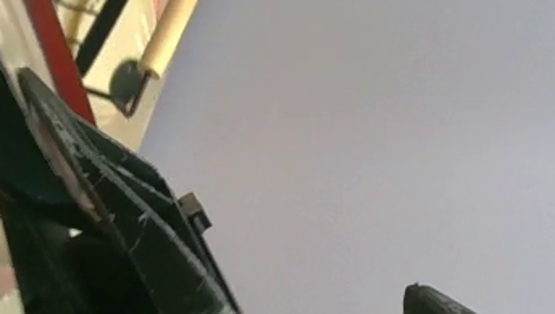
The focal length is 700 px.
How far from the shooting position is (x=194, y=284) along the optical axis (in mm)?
237

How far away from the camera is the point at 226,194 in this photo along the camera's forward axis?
956mm

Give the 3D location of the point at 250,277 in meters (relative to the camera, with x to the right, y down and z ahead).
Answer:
(-0.037, 0.160, 0.915)

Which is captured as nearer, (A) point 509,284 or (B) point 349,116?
(A) point 509,284

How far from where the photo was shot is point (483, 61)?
37.62 inches

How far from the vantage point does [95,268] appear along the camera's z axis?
243 millimetres

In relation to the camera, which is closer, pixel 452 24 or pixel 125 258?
pixel 125 258

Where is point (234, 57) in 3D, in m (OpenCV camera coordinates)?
(-0.064, -0.145, 1.018)

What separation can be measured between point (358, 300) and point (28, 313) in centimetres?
68.6

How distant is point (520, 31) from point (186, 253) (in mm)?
824

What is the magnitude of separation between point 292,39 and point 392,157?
227mm

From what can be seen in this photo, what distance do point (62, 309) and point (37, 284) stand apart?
1.4 cm

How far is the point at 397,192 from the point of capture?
0.92 metres

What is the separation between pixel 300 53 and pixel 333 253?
0.953 ft

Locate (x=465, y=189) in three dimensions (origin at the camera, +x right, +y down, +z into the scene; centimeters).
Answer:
(23.8, 4.2, 90.7)

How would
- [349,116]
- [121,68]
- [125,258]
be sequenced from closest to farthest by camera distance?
[125,258] → [121,68] → [349,116]

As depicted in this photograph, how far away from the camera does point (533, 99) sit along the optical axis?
92.9 centimetres

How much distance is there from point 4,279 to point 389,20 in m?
0.66

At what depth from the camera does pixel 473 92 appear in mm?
945

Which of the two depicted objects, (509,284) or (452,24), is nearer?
(509,284)

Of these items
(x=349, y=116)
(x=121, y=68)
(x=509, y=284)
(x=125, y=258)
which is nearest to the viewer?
(x=125, y=258)

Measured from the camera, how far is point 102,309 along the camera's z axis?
9.34 inches

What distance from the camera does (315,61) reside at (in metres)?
0.99
